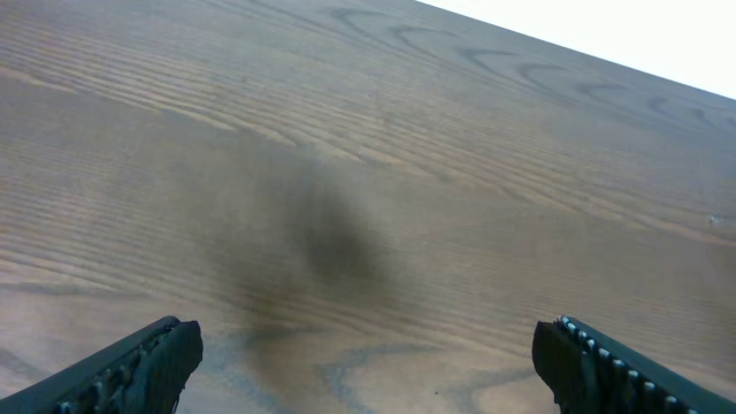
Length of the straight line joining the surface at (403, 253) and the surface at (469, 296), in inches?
about 3.0 inches
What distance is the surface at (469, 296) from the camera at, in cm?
about 35.9 centimeters
